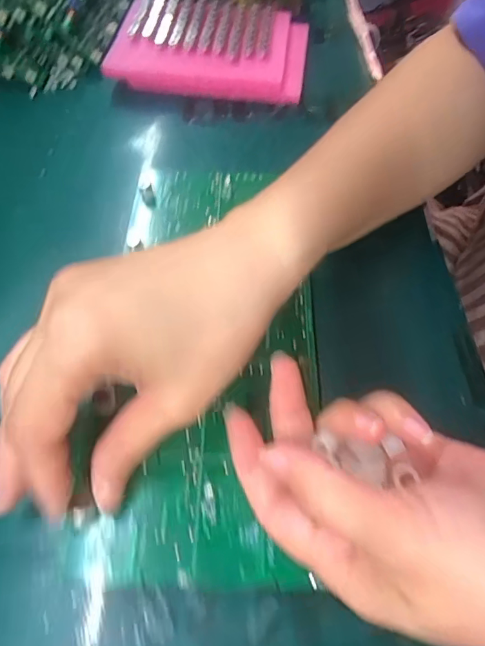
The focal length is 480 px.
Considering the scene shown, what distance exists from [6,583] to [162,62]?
34.5cm

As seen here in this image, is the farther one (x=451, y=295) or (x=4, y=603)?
(x=451, y=295)

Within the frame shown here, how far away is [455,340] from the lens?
26.3cm

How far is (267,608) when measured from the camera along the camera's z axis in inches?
8.12

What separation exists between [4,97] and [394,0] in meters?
0.87

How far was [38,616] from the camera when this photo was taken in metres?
0.21

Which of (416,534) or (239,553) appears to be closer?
(416,534)

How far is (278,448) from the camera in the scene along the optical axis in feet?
0.62

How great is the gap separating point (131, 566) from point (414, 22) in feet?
2.68

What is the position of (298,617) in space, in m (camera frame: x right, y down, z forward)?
(0.022, 0.109, 0.202)

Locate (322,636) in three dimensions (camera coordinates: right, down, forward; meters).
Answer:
(0.030, 0.114, 0.199)

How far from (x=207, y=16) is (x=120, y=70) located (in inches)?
3.73

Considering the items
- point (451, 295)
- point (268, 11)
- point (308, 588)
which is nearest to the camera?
point (308, 588)

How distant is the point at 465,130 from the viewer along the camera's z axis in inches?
9.97

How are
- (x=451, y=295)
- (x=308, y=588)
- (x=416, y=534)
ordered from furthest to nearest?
(x=451, y=295) → (x=308, y=588) → (x=416, y=534)

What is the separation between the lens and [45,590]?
209 millimetres

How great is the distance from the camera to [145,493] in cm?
21.7

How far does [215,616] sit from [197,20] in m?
0.41

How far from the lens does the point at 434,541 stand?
150 mm

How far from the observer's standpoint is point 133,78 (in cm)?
36.0

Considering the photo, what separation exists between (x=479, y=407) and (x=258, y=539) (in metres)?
0.12

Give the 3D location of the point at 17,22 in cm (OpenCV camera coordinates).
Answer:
(-17.7, -23.7, 34.6)
